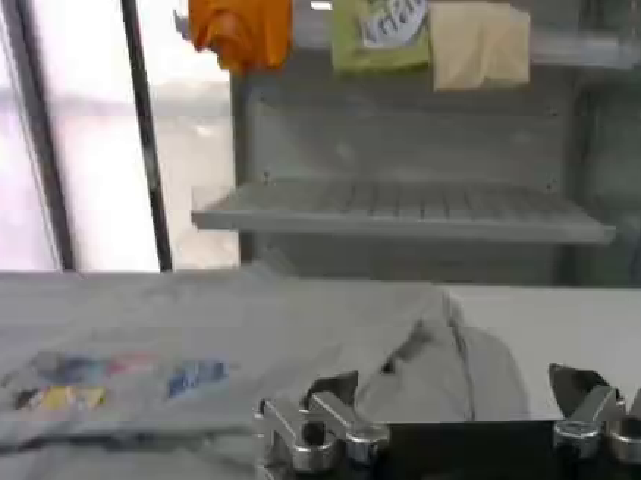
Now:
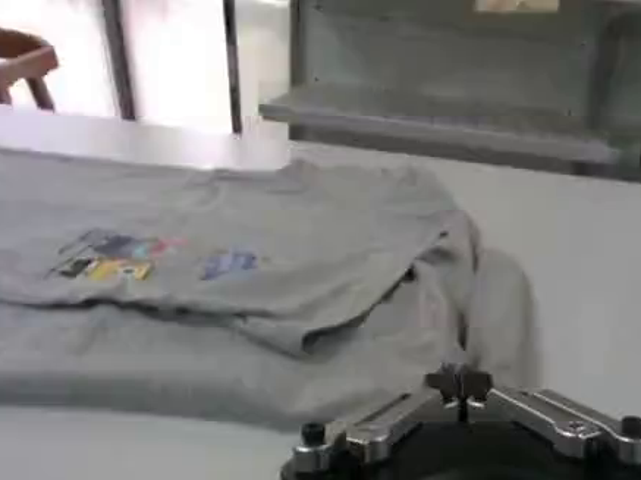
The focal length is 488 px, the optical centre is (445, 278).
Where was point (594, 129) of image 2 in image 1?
[583, 206]
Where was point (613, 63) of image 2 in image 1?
[591, 132]
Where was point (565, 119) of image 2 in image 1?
[545, 195]
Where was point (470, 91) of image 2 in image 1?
[437, 174]
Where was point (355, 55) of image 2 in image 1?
[308, 145]
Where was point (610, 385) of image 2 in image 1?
out of view
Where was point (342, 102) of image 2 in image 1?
[293, 199]
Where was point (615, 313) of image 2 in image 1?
out of view
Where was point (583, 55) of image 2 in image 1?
[556, 125]
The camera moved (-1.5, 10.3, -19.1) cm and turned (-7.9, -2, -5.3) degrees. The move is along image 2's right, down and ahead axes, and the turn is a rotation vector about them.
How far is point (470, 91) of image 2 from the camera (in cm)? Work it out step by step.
Match in image 1: (437, 174)
Lens distortion: small
Without the rotation = (437, 174) rotated by (7.9, 2, 5.3) degrees = (467, 102)
Parallax in y = 102 - 91 = 11 px
Pixels from centre = 102 - 278 = -176 px
Depth = (focal length · move down - pixels from centre · move ahead) / parallax = (488 · 10.3 - (-176) · (-19.1)) / 11 = (5026.4 - 3361.6) / 11 = 1664.8 / 11 = 151.3 cm
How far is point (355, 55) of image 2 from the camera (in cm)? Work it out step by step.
Match in image 1: (308, 145)
Lens distortion: small
Without the rotation = (308, 145) rotated by (7.9, 2, 5.3) degrees = (336, 59)
Parallax in x = 336 - 355 = -19 px
Pixels from centre = 336 - 445 = -109 px
Depth = (focal length · move right - pixels from centre · move ahead) / parallax = (488 · (-1.5) - (-109) · (-19.1)) / (-19) = (-732 - 2081.9) / (-19) = -2813.9 / (-19) = 148.1 cm
